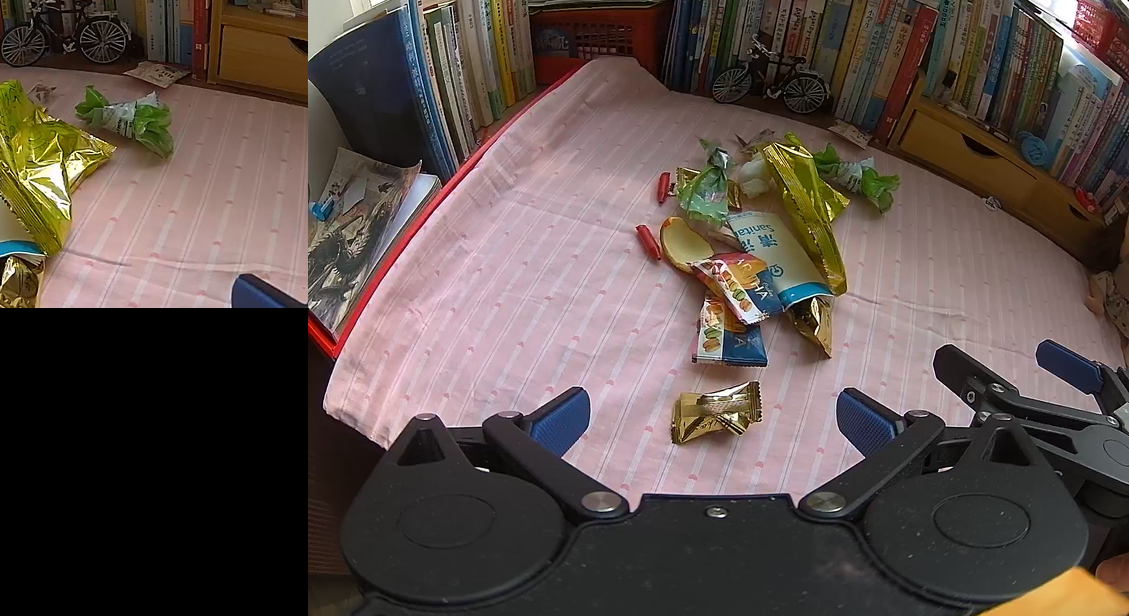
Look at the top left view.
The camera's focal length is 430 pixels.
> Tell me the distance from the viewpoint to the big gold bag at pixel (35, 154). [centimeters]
35.1 cm.
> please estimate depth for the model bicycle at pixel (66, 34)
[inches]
22.3 in.
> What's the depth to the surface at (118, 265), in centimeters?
31.7 cm.
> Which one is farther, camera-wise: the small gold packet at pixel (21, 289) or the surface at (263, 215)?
The surface at (263, 215).
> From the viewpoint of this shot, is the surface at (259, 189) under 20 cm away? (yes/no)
No.
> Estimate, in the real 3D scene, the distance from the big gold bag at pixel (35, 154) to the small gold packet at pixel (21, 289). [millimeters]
120 mm.
